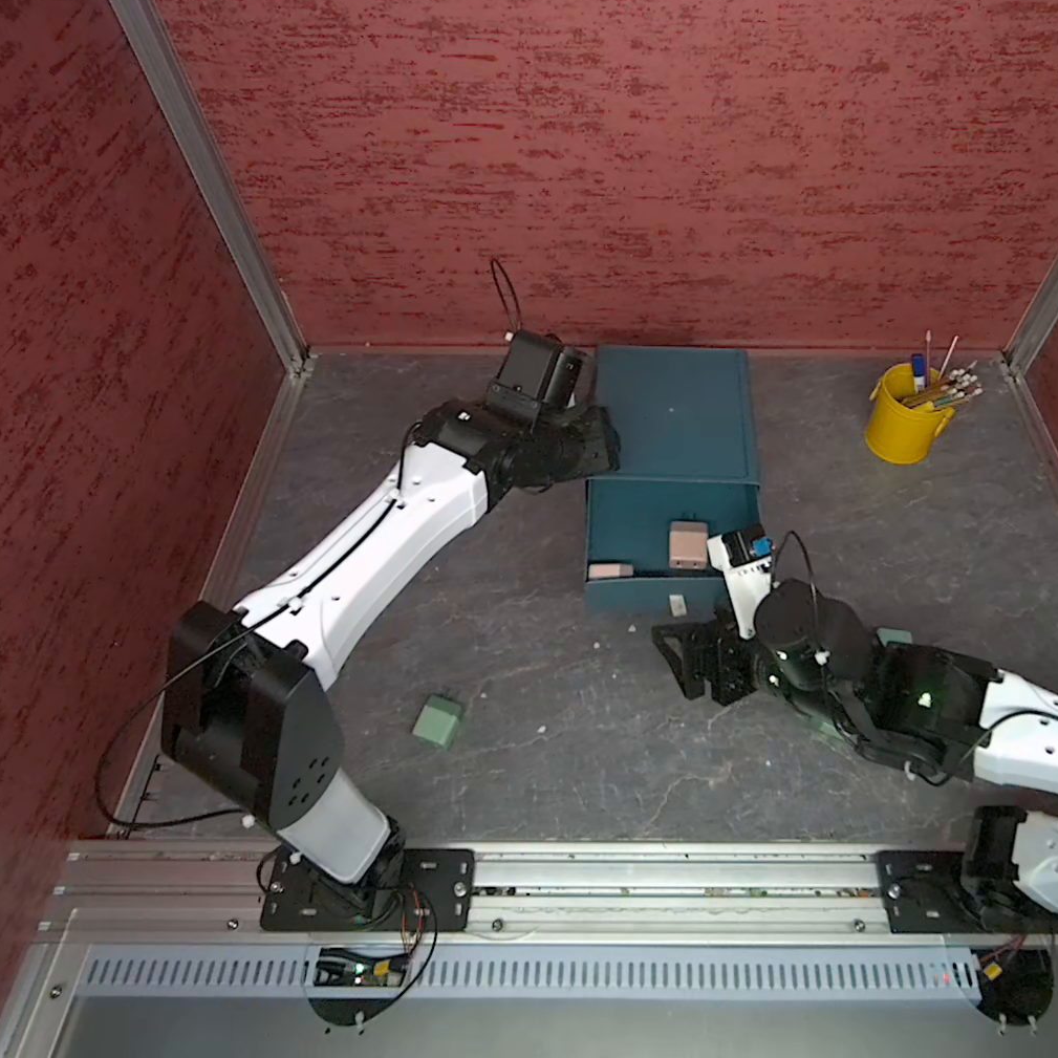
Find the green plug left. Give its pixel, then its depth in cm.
(439, 721), 84.2 cm
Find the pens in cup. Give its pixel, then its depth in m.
(946, 384), 0.973 m
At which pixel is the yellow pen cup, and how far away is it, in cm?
(900, 432), 105.9 cm
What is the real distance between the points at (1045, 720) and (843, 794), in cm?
38.1
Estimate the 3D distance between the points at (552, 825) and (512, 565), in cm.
31.4
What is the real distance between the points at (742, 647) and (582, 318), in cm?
69.9
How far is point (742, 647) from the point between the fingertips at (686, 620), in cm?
10.6
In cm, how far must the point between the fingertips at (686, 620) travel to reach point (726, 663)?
10.6
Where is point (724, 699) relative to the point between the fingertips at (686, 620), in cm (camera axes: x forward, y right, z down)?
-10.3, 2.4, 4.1
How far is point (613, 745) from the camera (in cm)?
85.1
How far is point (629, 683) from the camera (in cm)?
89.4
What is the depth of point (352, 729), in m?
0.86
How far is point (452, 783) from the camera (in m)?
0.82
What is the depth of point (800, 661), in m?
0.55
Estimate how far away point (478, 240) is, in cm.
110.4
